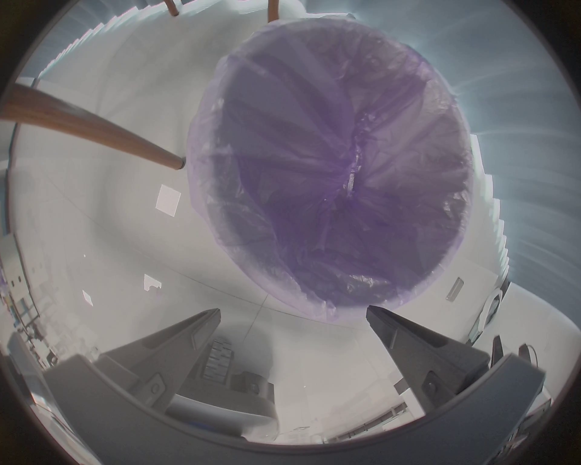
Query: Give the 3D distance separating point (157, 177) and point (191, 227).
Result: 13.7 cm.
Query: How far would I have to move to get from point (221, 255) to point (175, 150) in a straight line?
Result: 24.6 cm.
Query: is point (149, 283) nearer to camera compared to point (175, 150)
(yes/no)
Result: No.
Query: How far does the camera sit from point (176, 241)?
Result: 30.1 cm.
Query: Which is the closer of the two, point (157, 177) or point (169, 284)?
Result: Point (157, 177).
